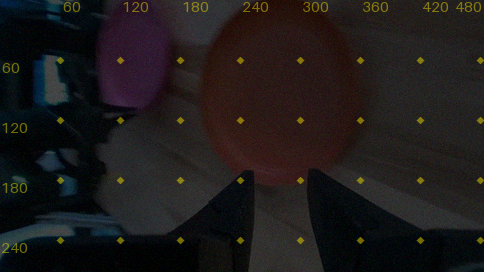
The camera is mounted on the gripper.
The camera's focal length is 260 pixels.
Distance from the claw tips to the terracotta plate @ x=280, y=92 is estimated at 7.8 inches.
